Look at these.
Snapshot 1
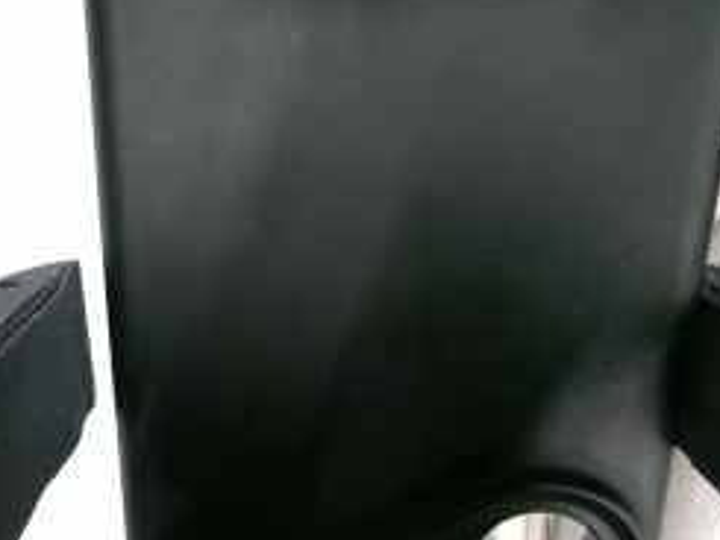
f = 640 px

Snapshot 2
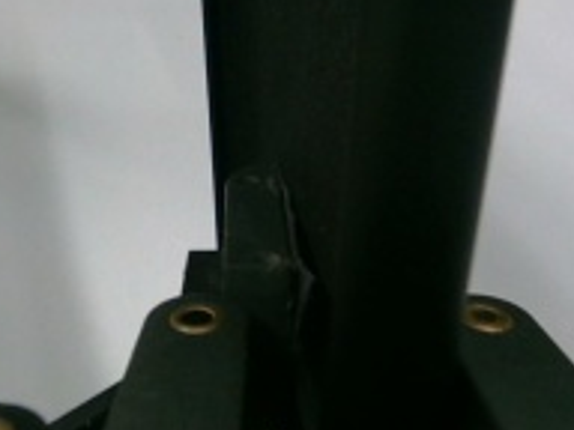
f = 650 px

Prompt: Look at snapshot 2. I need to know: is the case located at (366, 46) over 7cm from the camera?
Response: no

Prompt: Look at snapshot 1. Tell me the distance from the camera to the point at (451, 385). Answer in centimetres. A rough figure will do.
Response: About 8cm.

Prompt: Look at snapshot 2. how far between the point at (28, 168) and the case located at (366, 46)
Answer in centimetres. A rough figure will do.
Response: The distance is about 27cm.

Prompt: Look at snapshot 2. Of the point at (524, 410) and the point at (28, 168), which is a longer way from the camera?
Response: The point at (28, 168) is deeper.

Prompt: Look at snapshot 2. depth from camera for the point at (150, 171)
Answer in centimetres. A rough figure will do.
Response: About 27cm.

